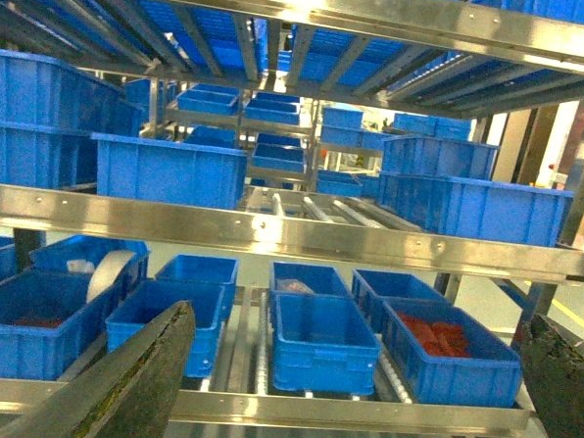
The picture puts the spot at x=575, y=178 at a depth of 1.1 meters.
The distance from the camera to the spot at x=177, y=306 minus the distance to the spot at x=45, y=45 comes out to -1.4 meters.
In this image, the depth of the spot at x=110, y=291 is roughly 1.4 meters.
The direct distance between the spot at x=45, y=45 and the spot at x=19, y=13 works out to 0.3 meters.
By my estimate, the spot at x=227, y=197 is 1.0 meters from the camera.
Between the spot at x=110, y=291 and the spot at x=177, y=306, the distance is 1.5 meters.
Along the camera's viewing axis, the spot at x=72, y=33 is 1.4 meters out.
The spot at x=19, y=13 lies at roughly 1.3 meters from the camera.
